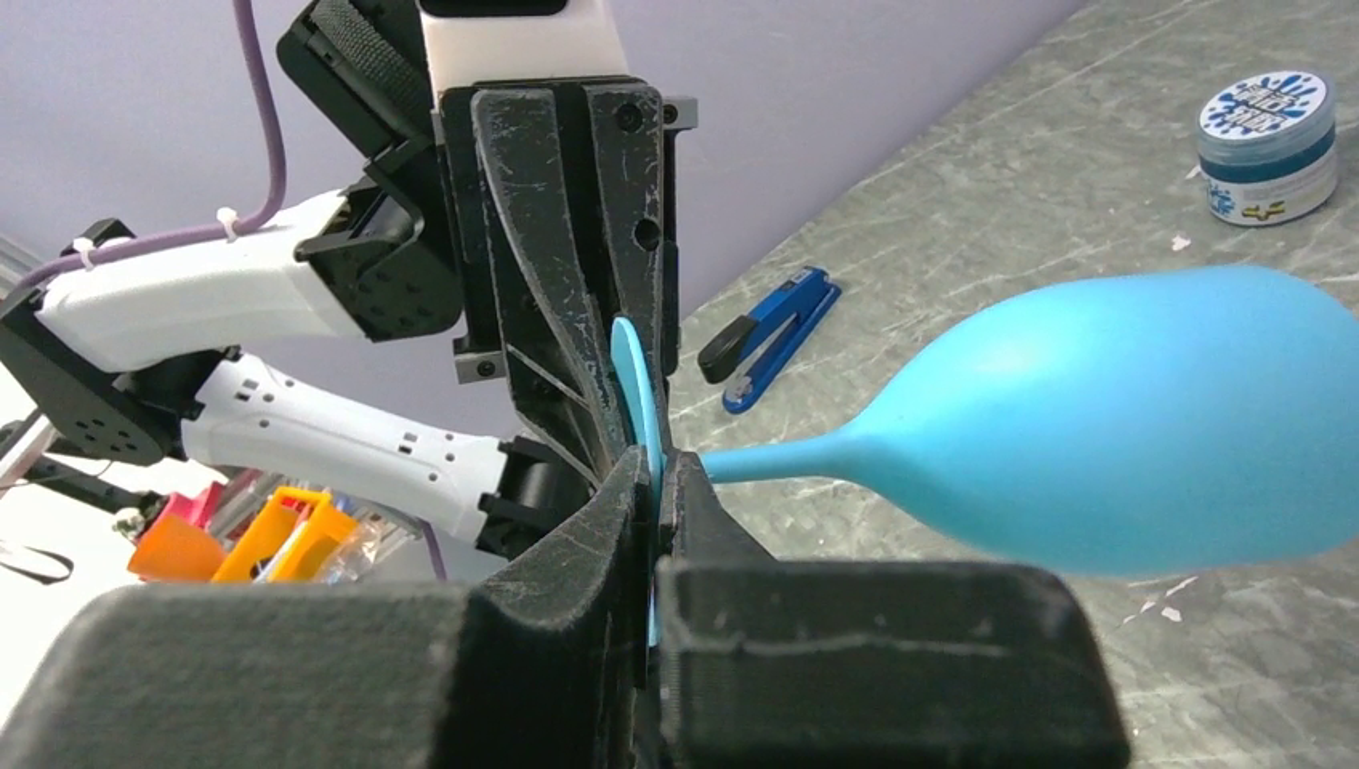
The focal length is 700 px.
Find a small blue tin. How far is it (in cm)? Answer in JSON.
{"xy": [1266, 146], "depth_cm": 39.6}
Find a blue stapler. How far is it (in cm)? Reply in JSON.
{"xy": [770, 337], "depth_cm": 62.5}
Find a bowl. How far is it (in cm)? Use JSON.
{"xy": [1122, 423], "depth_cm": 14.9}
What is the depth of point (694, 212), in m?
0.734
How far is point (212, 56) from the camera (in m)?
0.560
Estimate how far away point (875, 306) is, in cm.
60.4
